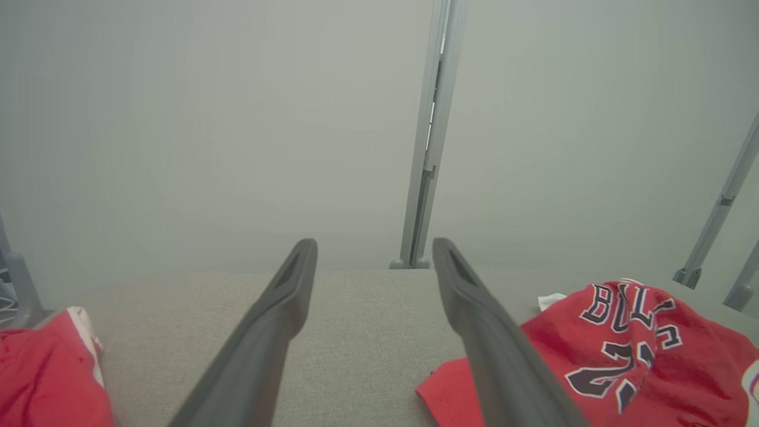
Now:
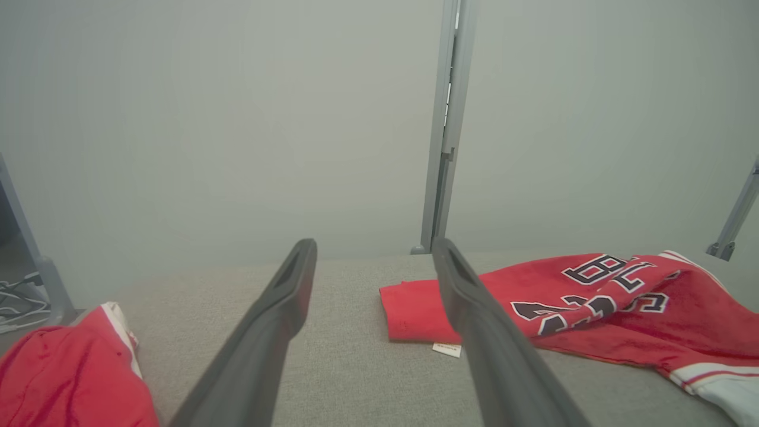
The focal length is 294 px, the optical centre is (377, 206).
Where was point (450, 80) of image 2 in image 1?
[434, 100]
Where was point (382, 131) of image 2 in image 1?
[366, 145]
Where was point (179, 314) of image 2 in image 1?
[146, 321]
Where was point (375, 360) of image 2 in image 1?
[338, 374]
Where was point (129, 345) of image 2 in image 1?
[93, 351]
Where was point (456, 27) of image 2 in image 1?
[442, 51]
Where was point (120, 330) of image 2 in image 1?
[85, 335]
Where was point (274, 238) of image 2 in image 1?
[253, 246]
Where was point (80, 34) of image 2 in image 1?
[68, 33]
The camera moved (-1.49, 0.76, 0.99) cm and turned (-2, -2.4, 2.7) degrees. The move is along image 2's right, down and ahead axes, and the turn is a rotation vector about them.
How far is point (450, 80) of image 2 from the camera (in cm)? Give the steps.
Same point in image 1: (434, 100)
Lens distortion: small
With the camera's turn undone = (434, 100) rotated by (2, 2.4, -2.7) degrees = (442, 84)
Parallax in x = 442 - 450 = -8 px, too small to triangulate
Estimated depth ≈ 66.1 cm
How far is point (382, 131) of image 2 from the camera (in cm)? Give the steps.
Same point in image 1: (366, 145)
Lens distortion: small
With the camera's turn undone = (366, 145) rotated by (2, 2.4, -2.7) degrees = (375, 135)
Parallax in x = 375 - 382 = -7 px, too small to triangulate
Estimated depth ≈ 66.2 cm
